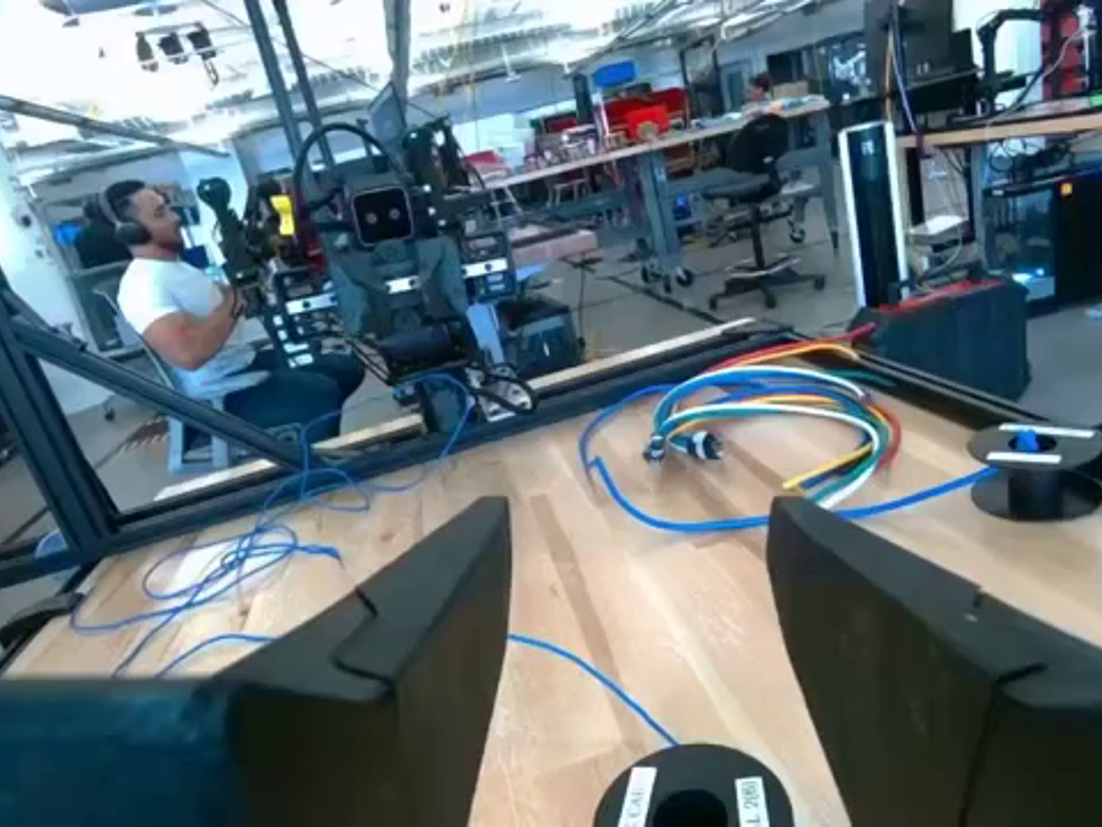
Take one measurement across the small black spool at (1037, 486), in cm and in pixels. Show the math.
Physical size ~ 5.5 cm
Opposite edges: (1037, 426), (1037, 520)
Size in pixels = 520 - 426 = 94 px
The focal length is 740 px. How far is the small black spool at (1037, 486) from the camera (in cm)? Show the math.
Distance from the camera = focal length * physical size / size in pixels = 740 * 5.5 / 94 = 43.3 cm
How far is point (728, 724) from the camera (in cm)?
32.0
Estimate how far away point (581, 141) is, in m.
4.640
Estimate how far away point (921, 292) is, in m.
2.338
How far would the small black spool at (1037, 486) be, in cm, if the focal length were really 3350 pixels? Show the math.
Distance from the camera = focal length * physical size / size in pixels = 3350 * 5.5 / 94 = 196.0 cm
